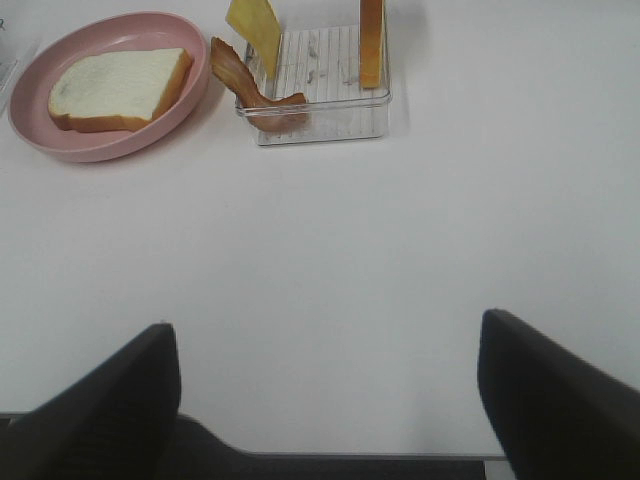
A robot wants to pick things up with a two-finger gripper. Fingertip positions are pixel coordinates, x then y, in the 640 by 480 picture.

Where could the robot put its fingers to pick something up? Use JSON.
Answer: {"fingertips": [[281, 99], [303, 145]]}

